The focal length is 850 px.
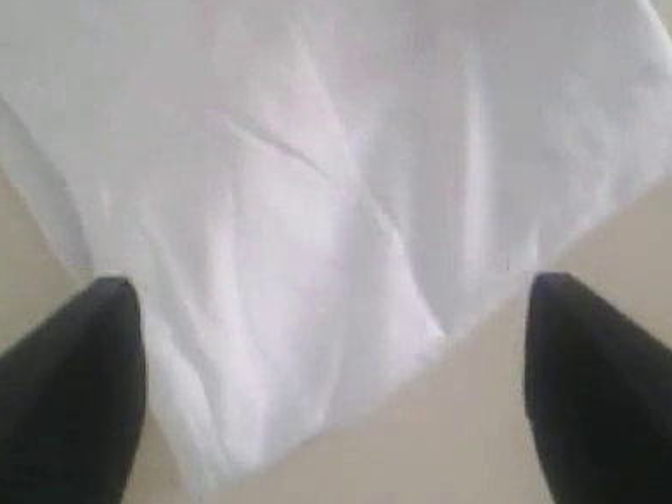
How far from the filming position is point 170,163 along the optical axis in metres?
0.308

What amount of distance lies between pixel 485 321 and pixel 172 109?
15.2 centimetres

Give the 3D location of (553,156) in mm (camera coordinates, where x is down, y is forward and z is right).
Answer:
(-40, 359, 92)

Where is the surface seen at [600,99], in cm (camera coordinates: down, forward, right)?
(-6.6, 36.8, 11.5)

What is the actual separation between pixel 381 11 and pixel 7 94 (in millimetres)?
147

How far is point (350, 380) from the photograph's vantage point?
328 millimetres

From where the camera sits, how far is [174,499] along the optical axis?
31.3 centimetres

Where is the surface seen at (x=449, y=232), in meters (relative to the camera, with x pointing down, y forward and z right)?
(-0.008, 0.340, 0.045)

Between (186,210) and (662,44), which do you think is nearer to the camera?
(186,210)

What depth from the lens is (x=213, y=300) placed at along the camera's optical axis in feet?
1.014

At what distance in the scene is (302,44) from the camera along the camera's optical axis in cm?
32.6

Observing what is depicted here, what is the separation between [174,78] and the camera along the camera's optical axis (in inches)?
12.25

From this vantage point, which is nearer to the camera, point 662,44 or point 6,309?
point 6,309

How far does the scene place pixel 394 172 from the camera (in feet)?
1.101

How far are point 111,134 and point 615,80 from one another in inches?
8.62

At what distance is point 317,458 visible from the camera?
335 mm

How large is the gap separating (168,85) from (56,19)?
0.149 feet

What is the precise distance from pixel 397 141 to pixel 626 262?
0.405 feet

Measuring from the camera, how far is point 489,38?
355 mm

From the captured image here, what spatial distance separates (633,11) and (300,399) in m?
0.231
